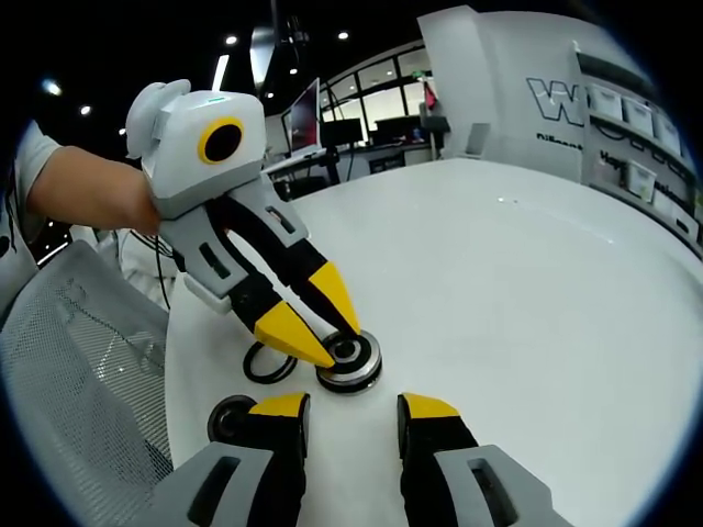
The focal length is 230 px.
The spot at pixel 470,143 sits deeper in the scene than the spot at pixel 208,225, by one hundred fifty-five centimetres.
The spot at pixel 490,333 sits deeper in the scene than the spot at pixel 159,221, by five centimetres.
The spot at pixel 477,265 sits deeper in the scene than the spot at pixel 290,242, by eight centimetres.
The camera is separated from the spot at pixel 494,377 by twelve centimetres.
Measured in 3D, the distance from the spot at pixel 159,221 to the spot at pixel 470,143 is two hundred thirty centimetres.
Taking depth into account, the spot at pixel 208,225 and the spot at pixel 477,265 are twenty-four centimetres apart.
